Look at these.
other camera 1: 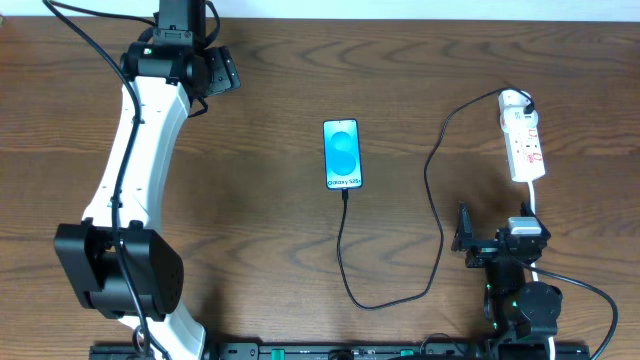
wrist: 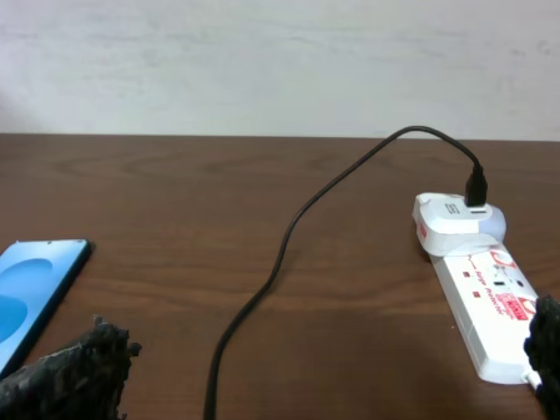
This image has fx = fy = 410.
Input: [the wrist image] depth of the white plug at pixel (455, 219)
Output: 32 centimeters
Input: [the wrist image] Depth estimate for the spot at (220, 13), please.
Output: 53 centimeters
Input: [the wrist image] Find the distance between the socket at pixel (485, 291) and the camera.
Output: 29 centimeters
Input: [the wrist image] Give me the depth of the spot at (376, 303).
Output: 32 centimeters
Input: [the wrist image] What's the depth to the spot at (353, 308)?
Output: 32 centimeters
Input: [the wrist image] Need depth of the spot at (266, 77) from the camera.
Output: 57 centimeters
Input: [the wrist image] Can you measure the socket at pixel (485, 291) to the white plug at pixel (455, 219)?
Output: 6 centimeters
